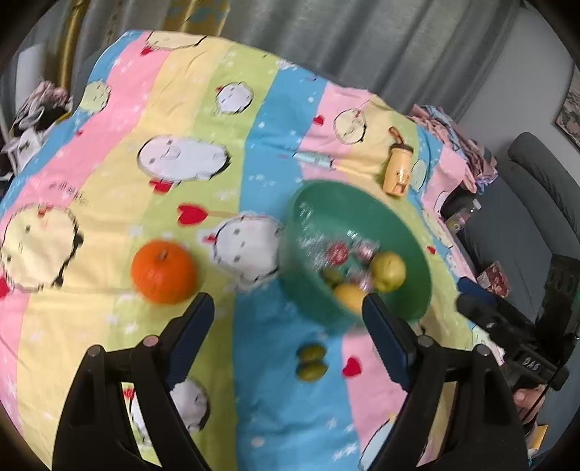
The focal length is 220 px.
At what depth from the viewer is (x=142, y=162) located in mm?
283

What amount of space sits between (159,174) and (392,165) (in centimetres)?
52.0

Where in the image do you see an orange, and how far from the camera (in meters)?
[164,272], 0.162 meters

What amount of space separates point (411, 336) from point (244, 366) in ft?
0.515

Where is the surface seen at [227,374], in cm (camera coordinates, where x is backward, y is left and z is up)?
(-16.3, 5.6, -12.2)

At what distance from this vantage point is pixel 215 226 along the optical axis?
268mm

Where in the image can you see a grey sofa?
(537, 203)

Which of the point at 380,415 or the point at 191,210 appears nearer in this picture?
the point at 380,415

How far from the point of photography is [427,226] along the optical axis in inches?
21.35

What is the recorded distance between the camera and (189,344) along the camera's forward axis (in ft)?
0.258

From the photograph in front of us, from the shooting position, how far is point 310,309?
0.696 feet

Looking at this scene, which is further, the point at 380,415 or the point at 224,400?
the point at 380,415

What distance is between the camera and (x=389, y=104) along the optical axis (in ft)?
3.009

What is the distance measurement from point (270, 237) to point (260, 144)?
27.2 cm

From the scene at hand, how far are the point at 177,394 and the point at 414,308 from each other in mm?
261

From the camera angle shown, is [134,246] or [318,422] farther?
[134,246]

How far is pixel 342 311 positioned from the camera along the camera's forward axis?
0.172m

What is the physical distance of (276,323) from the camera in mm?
215

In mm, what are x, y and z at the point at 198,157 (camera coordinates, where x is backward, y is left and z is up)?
(-344, 160, 139)
